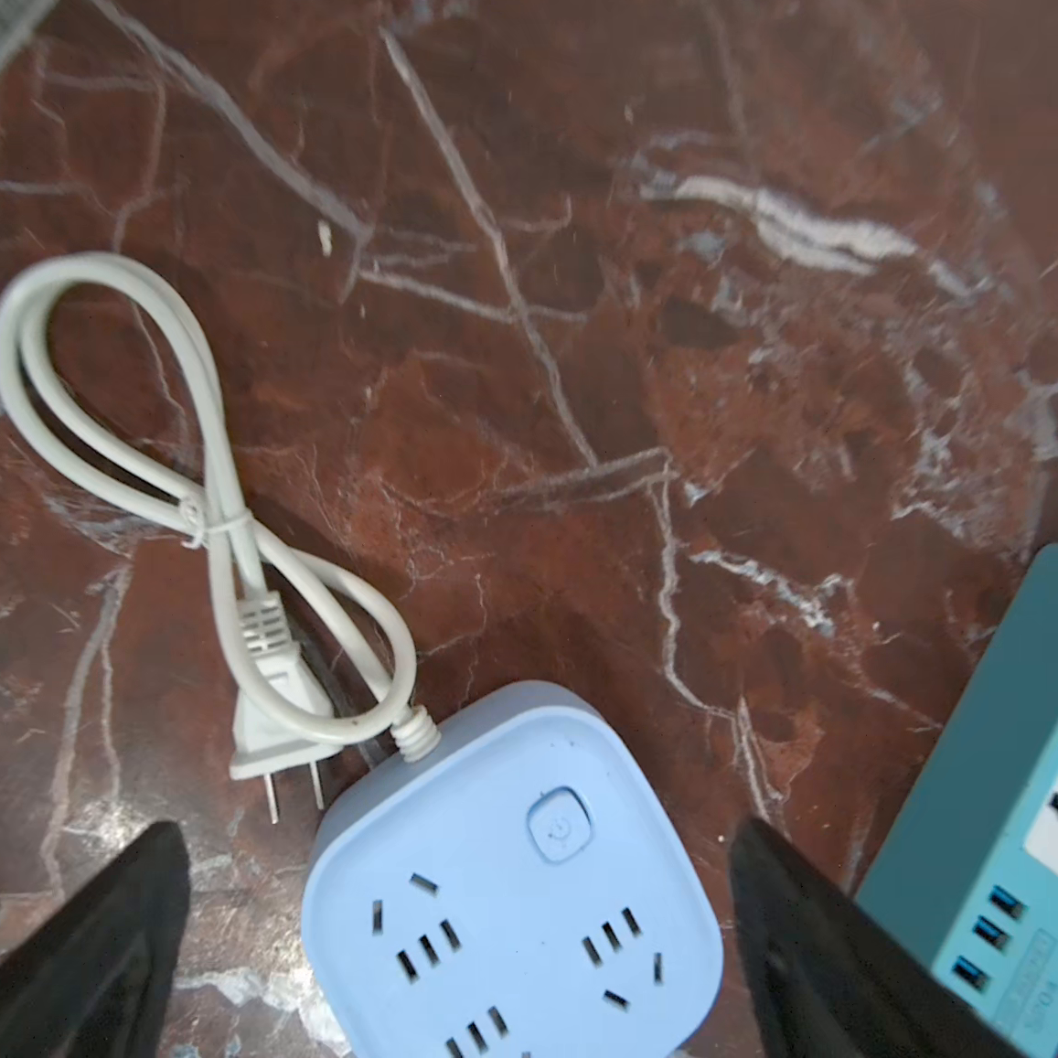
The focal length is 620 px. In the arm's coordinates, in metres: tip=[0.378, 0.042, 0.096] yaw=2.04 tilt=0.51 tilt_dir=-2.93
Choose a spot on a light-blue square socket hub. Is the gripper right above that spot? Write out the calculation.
Light-blue square socket hub: at (510, 882)
Going straight down, the gripper lands at: (412, 711)
Gap right in the picture: about 0.026 m
Gap up in the picture: about -0.041 m
Picture right, in the arm's axes = (cos(yaw), sin(yaw)) = (cos(2.04), sin(2.04)) = (-0.452, 0.892)
Picture up, in the arm's axes = (-sin(yaw), cos(yaw)) = (-0.892, -0.452)
Move = gap right * picture right + gap up * picture up = 0.026 * (-0.452, 0.892) + (-0.041) * (-0.892, -0.452) = (0.025, 0.042) m
Target = tip + move = (0.378, 0.042) + (0.025, 0.042) = (0.403, 0.084) m
Length of the move = sqrt(0.025^2 + 0.042^2) = 0.049 m
Lined up (within 0.02 m)? 0.049 >= 0.02, so no
